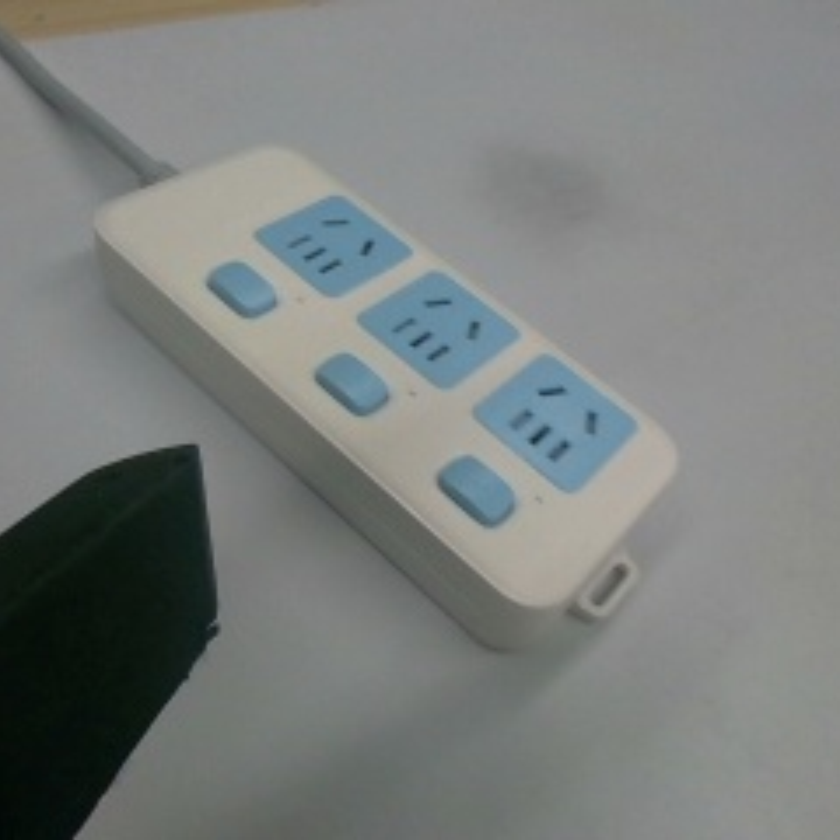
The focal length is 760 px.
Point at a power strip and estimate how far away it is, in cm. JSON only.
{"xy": [477, 453], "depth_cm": 18.9}
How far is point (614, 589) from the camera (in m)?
0.203
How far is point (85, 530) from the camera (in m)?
0.068
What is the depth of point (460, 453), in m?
0.188
